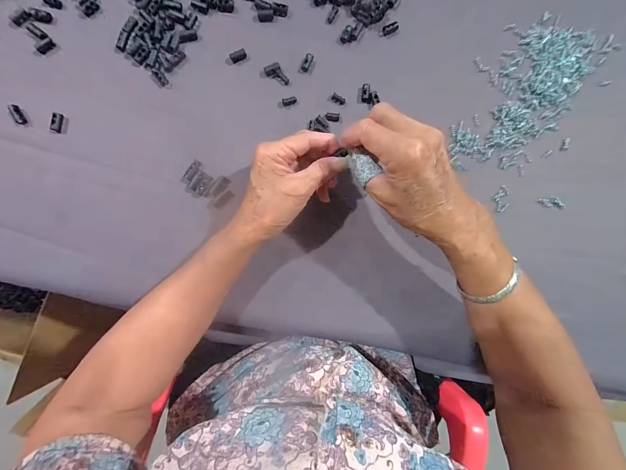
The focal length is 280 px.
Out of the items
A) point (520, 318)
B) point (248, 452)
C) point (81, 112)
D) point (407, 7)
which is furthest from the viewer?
point (407, 7)

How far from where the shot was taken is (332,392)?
28.8cm

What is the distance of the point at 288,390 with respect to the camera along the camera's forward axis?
11.45 inches

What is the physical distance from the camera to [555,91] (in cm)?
34.9

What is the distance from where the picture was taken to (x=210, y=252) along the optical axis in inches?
10.11

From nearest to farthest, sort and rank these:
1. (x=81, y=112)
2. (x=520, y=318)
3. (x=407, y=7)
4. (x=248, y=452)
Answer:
(x=248, y=452)
(x=520, y=318)
(x=81, y=112)
(x=407, y=7)

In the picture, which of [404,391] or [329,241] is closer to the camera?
[329,241]

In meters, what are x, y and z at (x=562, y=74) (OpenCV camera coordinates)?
(0.315, -0.203, 0.349)

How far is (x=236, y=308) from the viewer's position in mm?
304

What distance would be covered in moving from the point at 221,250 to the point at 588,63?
510 millimetres

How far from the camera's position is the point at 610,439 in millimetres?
229

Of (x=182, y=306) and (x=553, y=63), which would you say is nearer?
(x=182, y=306)

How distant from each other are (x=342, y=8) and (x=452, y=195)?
27.2 centimetres

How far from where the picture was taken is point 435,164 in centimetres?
20.8

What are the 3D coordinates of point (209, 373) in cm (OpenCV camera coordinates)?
(-13.7, 18.3, 36.6)

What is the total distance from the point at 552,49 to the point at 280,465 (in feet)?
1.762

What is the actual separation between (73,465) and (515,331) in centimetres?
36.3

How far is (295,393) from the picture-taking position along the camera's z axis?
0.953 ft

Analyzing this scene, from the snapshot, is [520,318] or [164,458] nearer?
[164,458]

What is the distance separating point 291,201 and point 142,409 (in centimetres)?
23.9

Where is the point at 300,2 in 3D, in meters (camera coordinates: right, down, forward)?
(-0.015, -0.274, 0.326)

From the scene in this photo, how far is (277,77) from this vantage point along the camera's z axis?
32.2 centimetres

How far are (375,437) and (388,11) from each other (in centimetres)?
45.0
